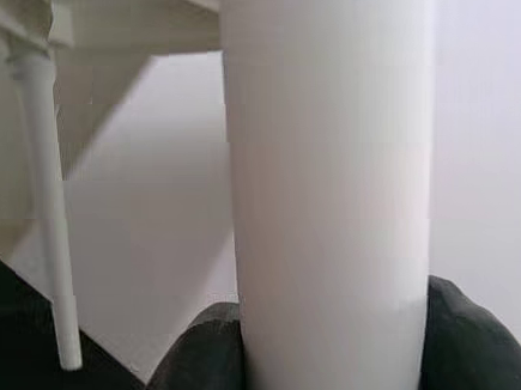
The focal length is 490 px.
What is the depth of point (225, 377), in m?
0.071
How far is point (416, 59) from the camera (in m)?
0.067
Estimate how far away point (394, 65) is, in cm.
6.5
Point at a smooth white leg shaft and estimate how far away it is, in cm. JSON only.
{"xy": [329, 66], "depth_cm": 6.4}
